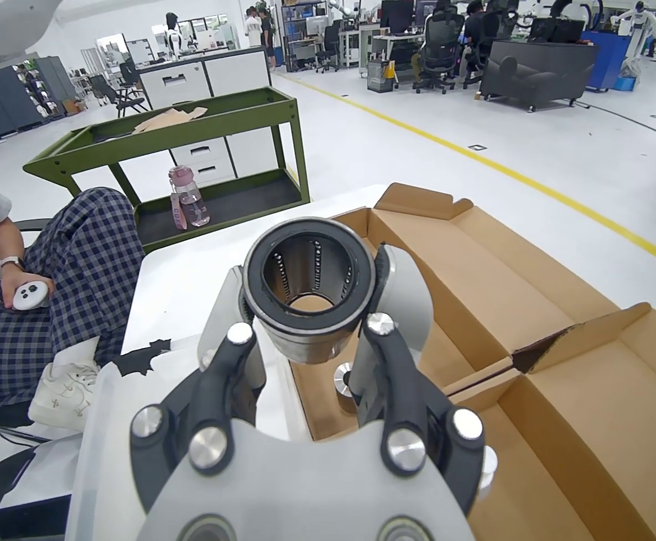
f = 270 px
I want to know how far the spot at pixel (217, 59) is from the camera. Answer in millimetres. 1395 mm
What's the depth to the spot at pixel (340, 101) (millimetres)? 3743 mm
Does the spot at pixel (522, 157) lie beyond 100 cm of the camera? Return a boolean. true
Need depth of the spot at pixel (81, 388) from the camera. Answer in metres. 0.435 m
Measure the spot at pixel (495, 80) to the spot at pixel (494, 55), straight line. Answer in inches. 10.6 in
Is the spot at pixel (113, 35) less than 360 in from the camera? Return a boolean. true
